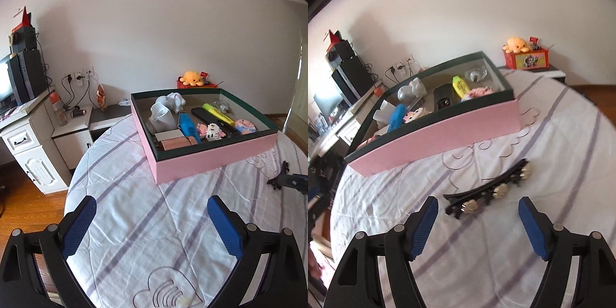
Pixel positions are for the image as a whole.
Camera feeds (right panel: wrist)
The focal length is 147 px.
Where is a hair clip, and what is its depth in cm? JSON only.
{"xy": [492, 189], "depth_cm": 13.0}
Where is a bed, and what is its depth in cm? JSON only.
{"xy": [563, 166], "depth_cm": 13.0}
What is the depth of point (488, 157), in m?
0.164
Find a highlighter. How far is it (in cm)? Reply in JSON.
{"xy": [460, 86], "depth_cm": 25.6}
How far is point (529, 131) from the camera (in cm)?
16.9
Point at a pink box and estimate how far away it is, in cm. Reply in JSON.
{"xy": [442, 140], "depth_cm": 17.2}
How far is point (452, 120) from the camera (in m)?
0.152
